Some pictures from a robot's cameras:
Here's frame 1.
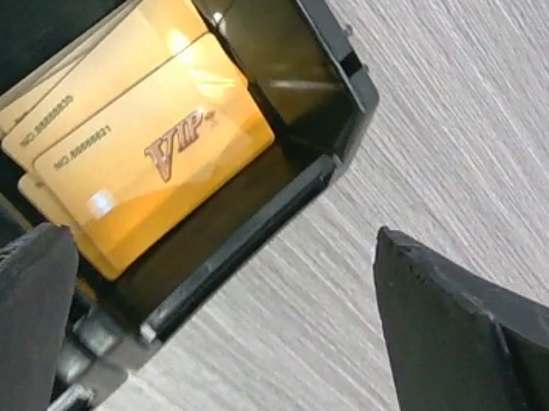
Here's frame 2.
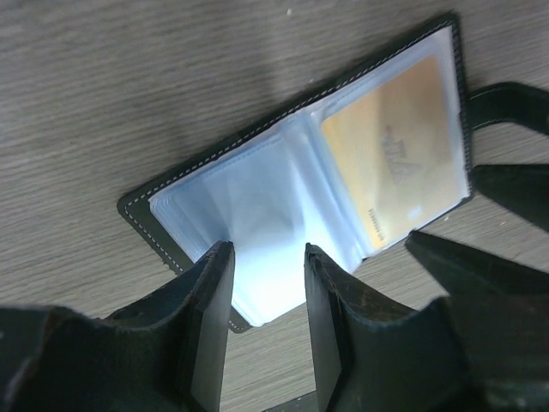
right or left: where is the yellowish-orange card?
right
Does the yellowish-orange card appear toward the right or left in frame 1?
left
